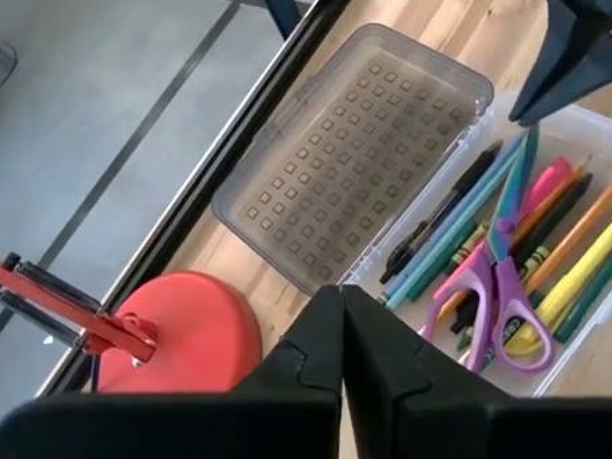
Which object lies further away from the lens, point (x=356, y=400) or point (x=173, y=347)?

point (x=173, y=347)

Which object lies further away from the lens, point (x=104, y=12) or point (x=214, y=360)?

point (x=104, y=12)

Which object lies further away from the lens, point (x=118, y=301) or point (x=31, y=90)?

point (x=31, y=90)

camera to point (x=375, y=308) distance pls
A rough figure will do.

about 0.09 metres

